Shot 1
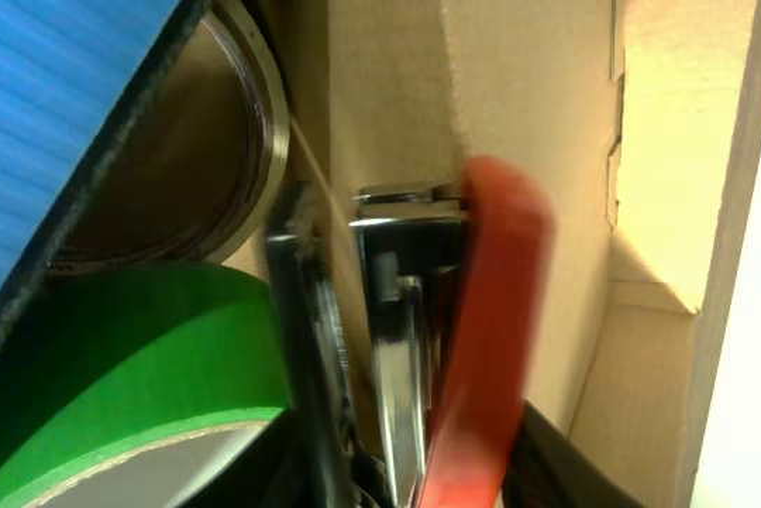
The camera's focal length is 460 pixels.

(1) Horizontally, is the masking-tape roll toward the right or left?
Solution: left
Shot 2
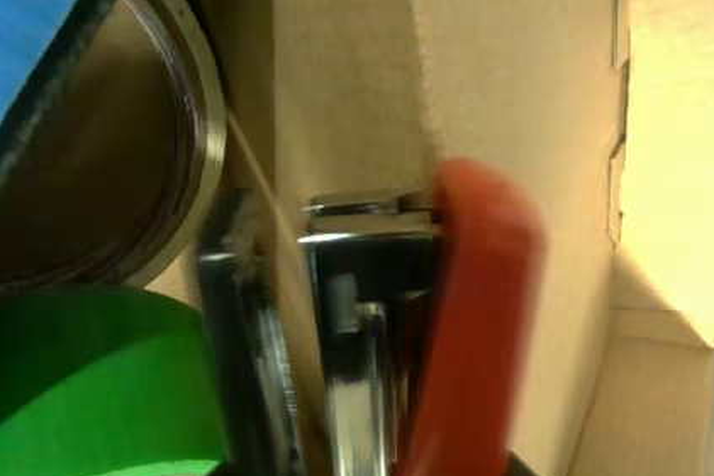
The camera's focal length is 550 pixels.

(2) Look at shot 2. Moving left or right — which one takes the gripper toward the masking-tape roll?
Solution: left
